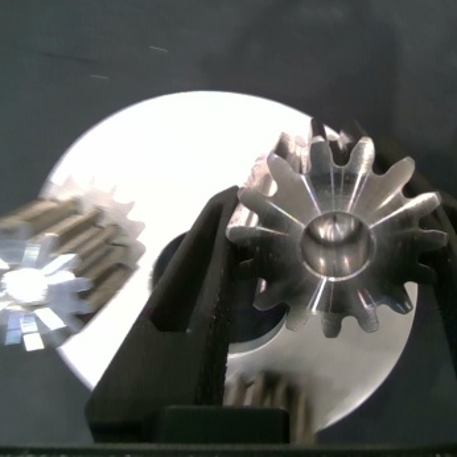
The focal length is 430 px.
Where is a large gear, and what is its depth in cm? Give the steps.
Pixel: (337, 241)
Edge pixels: (242, 269), (439, 201)
Apparent size = √((439 - 242)² + (269 - 201)²) = 208 px
True size ≈ 4.7 cm
Depth = focal length · true size / apparent size = 430 · 4.7 / 208 = 9.7 cm
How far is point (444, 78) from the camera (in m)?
0.134
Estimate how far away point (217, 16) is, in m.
0.134
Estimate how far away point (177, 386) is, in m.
0.068
